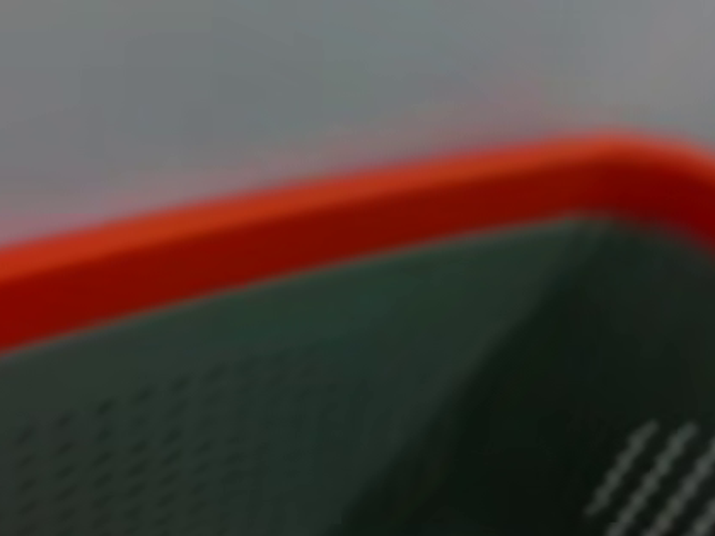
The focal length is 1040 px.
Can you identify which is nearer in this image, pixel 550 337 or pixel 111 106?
pixel 111 106

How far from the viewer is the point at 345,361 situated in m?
0.293

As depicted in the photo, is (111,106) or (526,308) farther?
(526,308)

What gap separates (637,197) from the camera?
29.8 centimetres

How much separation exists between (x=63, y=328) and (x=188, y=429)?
6.0 cm

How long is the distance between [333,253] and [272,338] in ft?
0.092

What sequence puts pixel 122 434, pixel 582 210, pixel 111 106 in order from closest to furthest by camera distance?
pixel 111 106
pixel 122 434
pixel 582 210

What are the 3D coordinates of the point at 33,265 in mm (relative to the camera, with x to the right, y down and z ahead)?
(-69, -1, 218)

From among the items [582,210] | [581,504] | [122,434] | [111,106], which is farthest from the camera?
[581,504]

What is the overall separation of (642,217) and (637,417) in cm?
6.9

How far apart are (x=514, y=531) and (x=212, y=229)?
0.203m

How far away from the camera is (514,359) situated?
0.330 m

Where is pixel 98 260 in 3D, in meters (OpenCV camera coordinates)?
(-0.057, -0.002, 0.226)

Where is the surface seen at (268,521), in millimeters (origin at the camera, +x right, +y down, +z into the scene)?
(-29, 84, 340)

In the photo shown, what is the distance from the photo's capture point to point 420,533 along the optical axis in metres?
0.390

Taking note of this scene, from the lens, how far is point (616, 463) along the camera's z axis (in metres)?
0.343

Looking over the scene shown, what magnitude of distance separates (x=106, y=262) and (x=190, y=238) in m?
0.020

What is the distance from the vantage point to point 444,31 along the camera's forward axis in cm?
25.3

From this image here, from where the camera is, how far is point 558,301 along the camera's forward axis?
1.036 ft

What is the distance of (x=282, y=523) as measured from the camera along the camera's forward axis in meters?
0.346

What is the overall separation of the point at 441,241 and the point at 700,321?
0.079 metres

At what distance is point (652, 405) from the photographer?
326 mm
